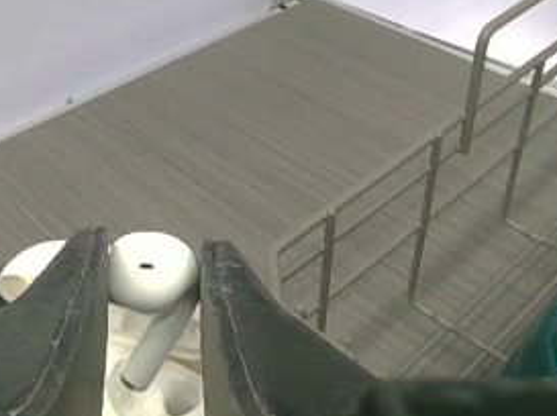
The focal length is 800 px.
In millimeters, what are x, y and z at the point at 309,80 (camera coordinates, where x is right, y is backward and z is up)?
(27, -758, 120)

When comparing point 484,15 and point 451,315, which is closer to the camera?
point 451,315

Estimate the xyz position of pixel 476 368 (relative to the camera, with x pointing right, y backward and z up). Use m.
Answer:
(0.117, -0.506, -0.096)

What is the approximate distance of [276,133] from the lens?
27.10 inches

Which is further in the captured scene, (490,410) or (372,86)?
(372,86)

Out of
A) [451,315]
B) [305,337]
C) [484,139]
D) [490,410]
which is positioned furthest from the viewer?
[484,139]

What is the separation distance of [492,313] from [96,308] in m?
0.450

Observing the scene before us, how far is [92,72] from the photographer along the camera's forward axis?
2.613ft

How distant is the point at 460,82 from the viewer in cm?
76.3

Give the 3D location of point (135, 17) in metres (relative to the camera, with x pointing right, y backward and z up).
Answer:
(-0.147, -0.805, 0.197)

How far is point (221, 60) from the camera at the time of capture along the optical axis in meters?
0.780

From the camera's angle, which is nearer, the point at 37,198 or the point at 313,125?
the point at 37,198

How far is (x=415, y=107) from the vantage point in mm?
727

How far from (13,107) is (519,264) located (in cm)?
47.1

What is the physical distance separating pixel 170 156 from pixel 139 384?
0.514 m

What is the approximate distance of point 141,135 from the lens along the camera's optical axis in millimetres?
678

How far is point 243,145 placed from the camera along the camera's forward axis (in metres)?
0.673

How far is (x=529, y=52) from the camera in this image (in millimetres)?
787

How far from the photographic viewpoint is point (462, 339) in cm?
52.4

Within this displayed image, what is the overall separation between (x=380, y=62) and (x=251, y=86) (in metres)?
0.132

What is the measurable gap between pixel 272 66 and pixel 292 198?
0.201m

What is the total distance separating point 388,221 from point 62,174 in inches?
10.19

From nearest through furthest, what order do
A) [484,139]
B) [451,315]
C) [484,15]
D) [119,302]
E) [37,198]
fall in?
[119,302]
[451,315]
[37,198]
[484,139]
[484,15]
